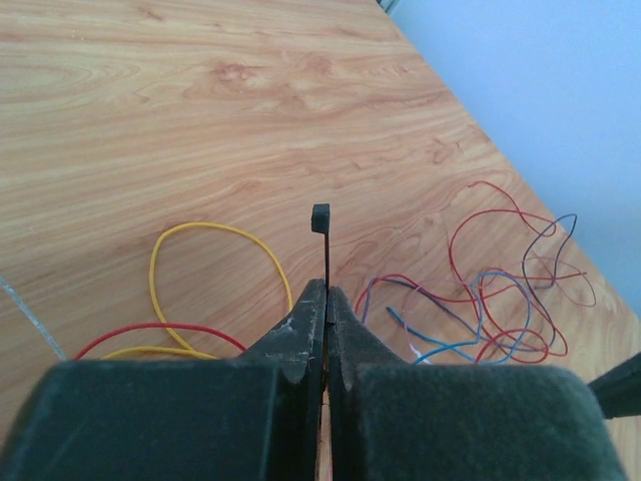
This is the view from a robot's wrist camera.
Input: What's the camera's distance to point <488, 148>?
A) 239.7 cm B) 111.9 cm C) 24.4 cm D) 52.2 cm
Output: D
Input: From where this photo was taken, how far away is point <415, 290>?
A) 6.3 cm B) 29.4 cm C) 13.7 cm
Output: B
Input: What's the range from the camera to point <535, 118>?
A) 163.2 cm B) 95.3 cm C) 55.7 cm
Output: C
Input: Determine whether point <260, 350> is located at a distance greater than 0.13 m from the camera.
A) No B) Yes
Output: A
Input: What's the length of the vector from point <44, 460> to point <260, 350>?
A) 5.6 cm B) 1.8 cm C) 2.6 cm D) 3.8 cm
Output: A
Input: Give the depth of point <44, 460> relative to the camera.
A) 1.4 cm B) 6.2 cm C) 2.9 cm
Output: C
